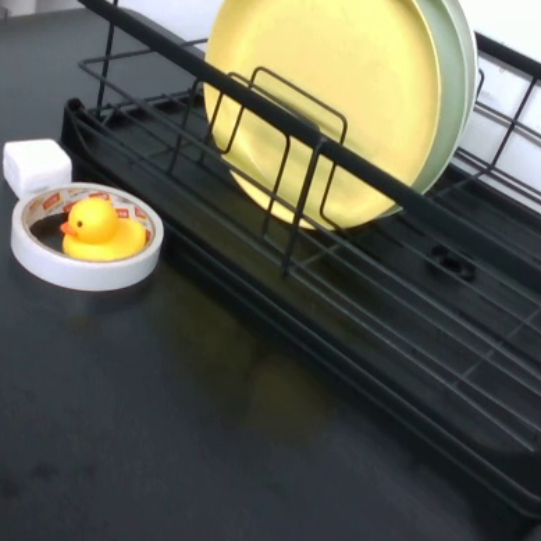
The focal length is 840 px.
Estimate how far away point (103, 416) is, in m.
0.427
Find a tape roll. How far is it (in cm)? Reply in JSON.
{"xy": [46, 263], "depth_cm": 49.7}
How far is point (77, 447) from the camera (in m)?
0.407
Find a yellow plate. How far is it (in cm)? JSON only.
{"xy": [317, 14], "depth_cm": 57.9}
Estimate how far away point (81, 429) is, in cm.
41.6
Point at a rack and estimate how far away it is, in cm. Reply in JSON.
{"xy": [491, 312], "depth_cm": 57.6}
